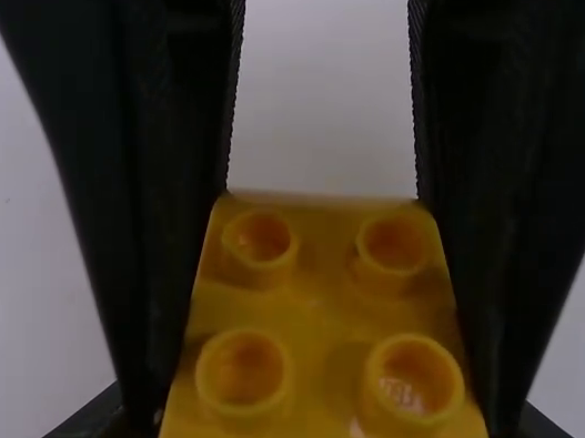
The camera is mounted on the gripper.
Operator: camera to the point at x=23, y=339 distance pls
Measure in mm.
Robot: About 111 mm from the camera.
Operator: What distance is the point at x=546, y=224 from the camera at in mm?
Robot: Looks like 39 mm.
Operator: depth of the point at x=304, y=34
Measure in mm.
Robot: It's roughly 224 mm from the lens.
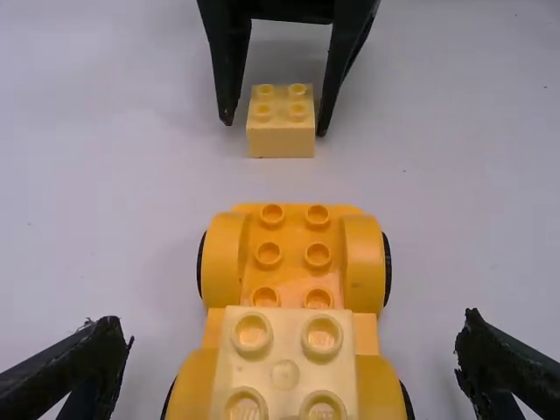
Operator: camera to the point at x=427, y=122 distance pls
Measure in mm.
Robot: About 185 mm from the camera.
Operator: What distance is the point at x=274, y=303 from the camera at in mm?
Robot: Looks like 103 mm.
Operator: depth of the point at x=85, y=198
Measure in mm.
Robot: It's roughly 160 mm from the lens.
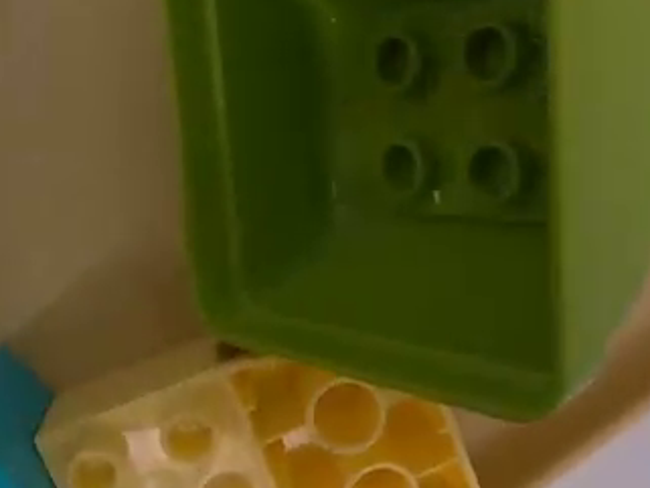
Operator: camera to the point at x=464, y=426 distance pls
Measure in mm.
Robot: About 155 mm from the camera.
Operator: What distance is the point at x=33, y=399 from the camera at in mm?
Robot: Looks like 139 mm.
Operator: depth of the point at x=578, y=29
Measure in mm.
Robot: It's roughly 81 mm from the lens.
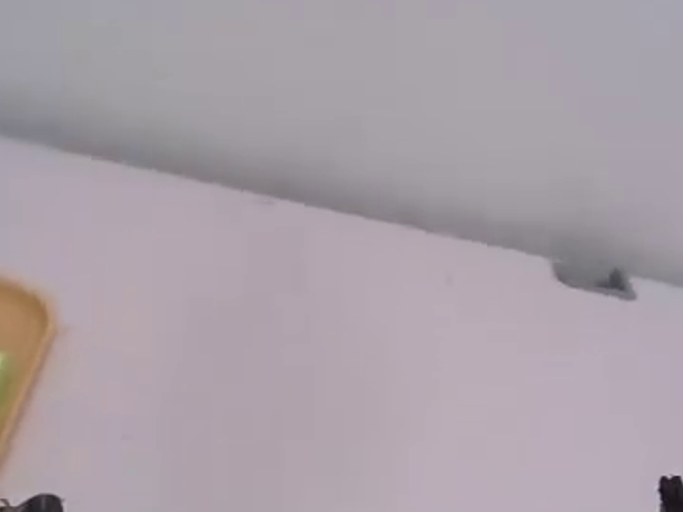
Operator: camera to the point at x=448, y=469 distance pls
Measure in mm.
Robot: About 407 mm from the camera.
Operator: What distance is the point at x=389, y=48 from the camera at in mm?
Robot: Looks like 513 mm.
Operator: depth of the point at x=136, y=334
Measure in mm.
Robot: It's roughly 427 mm from the lens.
